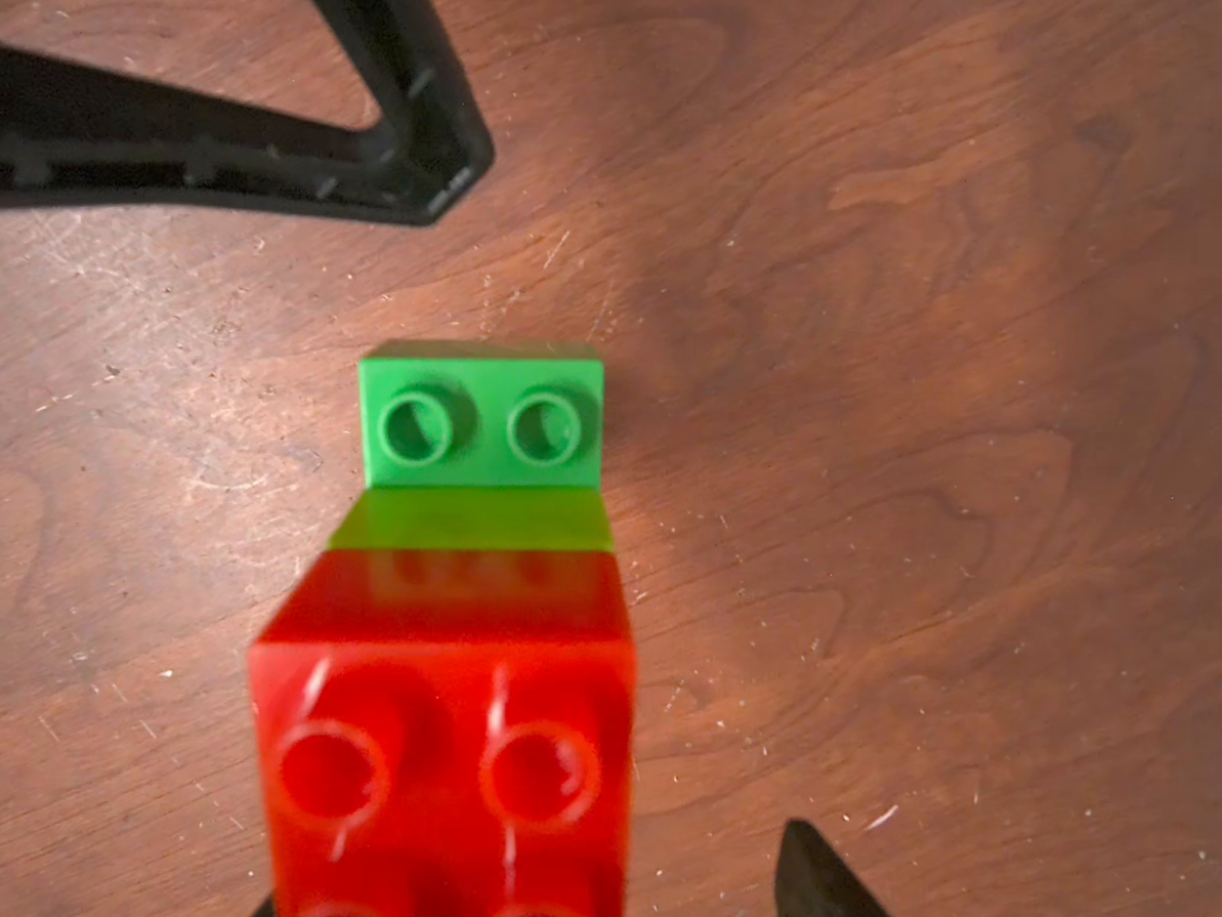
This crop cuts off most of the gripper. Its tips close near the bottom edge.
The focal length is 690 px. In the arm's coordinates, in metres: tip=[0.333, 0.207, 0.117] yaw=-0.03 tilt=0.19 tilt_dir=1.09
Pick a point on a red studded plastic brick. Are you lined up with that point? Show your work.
Red studded plastic brick: at (436, 671)
Where the gripper would land: (545, 547)
Error right in the picture ~ -0.013 m
Error up in the picture ~ 0.046 m (measured parallel to the ground, though from here the point appears below the landing spot)
Picture right, in the arm's axes = (cos(yaw), sin(yaw)) = (cos(-0.03), sin(-0.03)) = (1.000, -0.030)
Picture up, in the arm's axes = (-sin(yaw), cos(yaw)) = (0.030, 1.000)
Move = error right * picture right + error up * picture up = -0.013 * (1.000, -0.030) + 0.046 * (0.030, 1.000) = (-0.012, 0.046) m
Goal = tip + move = (0.333, 0.207) + (-0.012, 0.046) = (0.321, 0.253) m
Distance to move = sqrt((-0.012)**2 + 0.046**2) = 0.048 m
Lined up (within 0.02 m)? 0.048 >= 0.02, so no
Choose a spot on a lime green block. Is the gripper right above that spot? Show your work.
Lime green block: at (477, 415)
Where the gripper would land: (545, 547)
Error right in the picture ~ -0.012 m
Error up in the picture ~ 0.058 m
Picture right, in the arm's axes = (cos(yaw), sin(yaw)) = (cos(-0.03), sin(-0.03)) = (1.000, -0.030)
Picture up, in the arm's axes = (-sin(yaw), cos(yaw)) = (0.030, 1.000)
Move = error right * picture right + error up * picture up = -0.012 * (1.000, -0.030) + 0.058 * (0.030, 1.000) = (-0.010, 0.058) m
Goal = tip + move = (0.333, 0.207) + (-0.010, 0.058) = (0.323, 0.265) m
Distance to move = sqrt((-0.010)**2 + 0.058**2) = 0.059 m
Lined up (within 0.02 m)? 0.059 >= 0.02, so no
